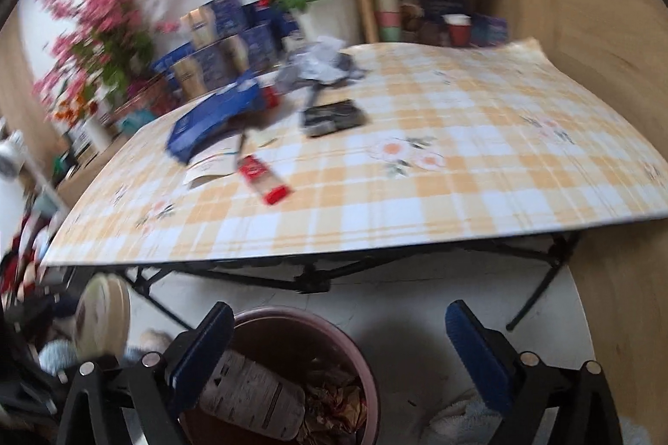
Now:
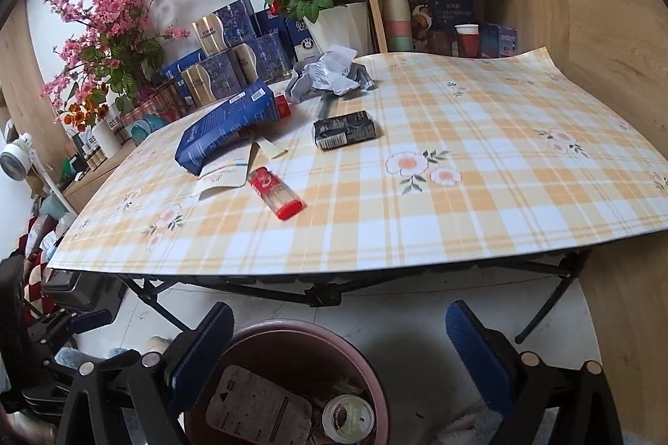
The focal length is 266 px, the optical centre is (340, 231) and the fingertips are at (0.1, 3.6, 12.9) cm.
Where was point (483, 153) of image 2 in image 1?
[468, 139]
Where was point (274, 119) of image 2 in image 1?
[262, 109]
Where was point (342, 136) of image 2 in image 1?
[329, 124]
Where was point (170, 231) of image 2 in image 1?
[161, 220]
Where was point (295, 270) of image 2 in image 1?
[281, 252]
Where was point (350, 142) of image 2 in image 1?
[337, 129]
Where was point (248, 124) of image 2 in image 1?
[236, 114]
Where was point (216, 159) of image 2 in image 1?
[205, 149]
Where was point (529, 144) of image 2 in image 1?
[515, 131]
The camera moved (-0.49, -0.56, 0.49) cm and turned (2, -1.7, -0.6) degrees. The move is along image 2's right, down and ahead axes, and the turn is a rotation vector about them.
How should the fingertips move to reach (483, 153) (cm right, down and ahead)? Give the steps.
In image 1: (468, 139)
Lens distortion: too large to triangulate
Depth ≈ 22.0 cm
Right of the camera ≈ 13.7 cm
Down from the camera ≈ -7.5 cm
Offset = (right, down, depth) - fingertips = (13.7, -7.5, 22.0) - (0.1, 3.6, 12.9) = (13.6, -11.1, 9.1) cm
Would closing now pinch that exact spot? no
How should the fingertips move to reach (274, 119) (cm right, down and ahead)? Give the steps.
In image 1: (262, 109)
Lens distortion: too large to triangulate
Depth ≈ 30.4 cm
Right of the camera ≈ -8.3 cm
Down from the camera ≈ -14.0 cm
Offset = (right, down, depth) - fingertips = (-8.3, -14.0, 30.4) - (0.1, 3.6, 12.9) = (-8.4, -17.6, 17.5) cm
Would closing now pinch that exact spot? no
